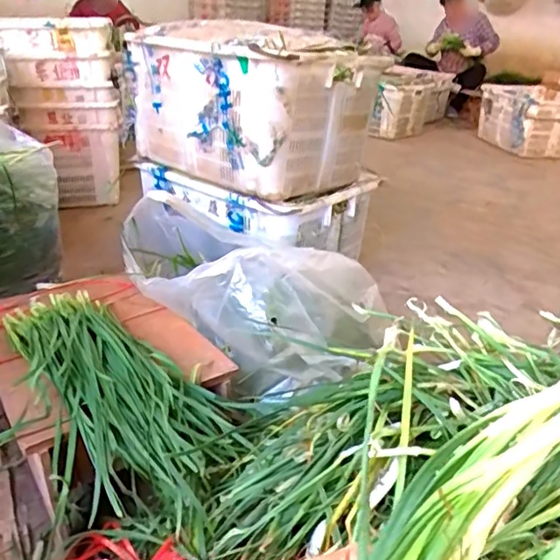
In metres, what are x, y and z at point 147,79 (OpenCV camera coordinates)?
(-0.358, -0.542, 1.483)

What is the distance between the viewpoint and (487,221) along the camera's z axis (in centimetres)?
222.6

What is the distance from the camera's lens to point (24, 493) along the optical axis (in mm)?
986

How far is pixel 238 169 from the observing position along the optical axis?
1413 millimetres

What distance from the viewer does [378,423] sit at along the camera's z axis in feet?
2.219

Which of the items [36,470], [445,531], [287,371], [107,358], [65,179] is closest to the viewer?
[445,531]

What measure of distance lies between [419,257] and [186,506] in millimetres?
1684

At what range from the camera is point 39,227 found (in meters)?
1.242

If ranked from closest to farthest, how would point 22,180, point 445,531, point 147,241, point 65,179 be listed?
point 445,531, point 22,180, point 147,241, point 65,179

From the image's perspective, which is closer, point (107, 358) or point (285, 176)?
point (107, 358)

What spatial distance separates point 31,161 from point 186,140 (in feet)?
1.303

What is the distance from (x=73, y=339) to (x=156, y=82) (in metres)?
0.869

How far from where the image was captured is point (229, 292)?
3.025ft

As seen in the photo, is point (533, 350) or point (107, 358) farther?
point (107, 358)

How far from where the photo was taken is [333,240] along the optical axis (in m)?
1.589

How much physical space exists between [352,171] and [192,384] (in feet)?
3.178

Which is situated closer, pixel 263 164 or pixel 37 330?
pixel 37 330

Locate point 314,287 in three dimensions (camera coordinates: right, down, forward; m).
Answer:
(0.062, 0.013, 0.979)

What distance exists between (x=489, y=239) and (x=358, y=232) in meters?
0.698

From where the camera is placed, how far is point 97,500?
71.8 cm

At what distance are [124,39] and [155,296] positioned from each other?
0.786 m

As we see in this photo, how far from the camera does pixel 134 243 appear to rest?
1255mm

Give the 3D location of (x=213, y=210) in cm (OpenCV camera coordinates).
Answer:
(-18.6, -19.6, 154.5)
